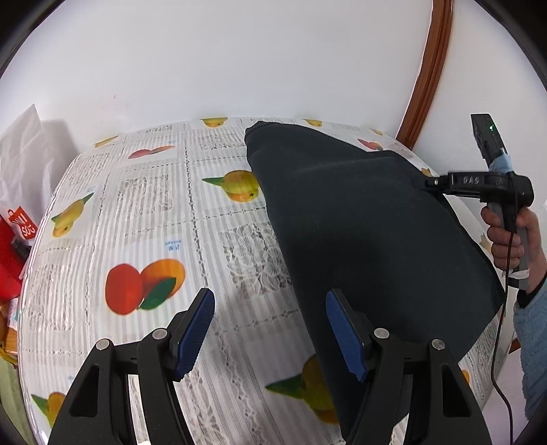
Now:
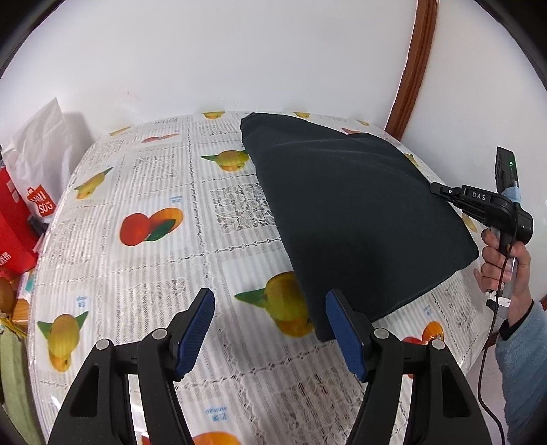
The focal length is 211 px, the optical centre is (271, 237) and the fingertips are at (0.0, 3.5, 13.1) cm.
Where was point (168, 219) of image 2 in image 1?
[165, 277]
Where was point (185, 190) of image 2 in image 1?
[184, 231]
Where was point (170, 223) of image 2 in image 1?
[169, 282]
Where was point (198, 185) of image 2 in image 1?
[201, 223]
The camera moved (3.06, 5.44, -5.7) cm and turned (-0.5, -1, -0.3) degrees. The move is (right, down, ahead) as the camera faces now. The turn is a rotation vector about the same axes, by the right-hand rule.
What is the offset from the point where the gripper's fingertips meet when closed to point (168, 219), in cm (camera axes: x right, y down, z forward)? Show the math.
In image 1: (165, 277)
Lens distortion: too large to triangulate
Estimated depth ≈ 22.8 cm
Right of the camera ≈ -12.2 cm
Down from the camera ≈ -2.1 cm
From the fingertips = (right, down, depth) − fingertips = (-12.2, -2.1, 22.8) − (0.0, 3.5, 13.1) = (-12.2, -5.6, 9.7) cm
Between the fingers? no
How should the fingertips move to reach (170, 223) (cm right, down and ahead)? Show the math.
In image 1: (169, 282)
Lens distortion: too large to triangulate
Estimated depth ≈ 22.5 cm
Right of the camera ≈ -11.7 cm
Down from the camera ≈ -1.7 cm
From the fingertips = (right, down, depth) − fingertips = (-11.7, -1.7, 22.5) − (0.0, 3.5, 13.1) = (-11.7, -5.2, 9.4) cm
Between the fingers? no
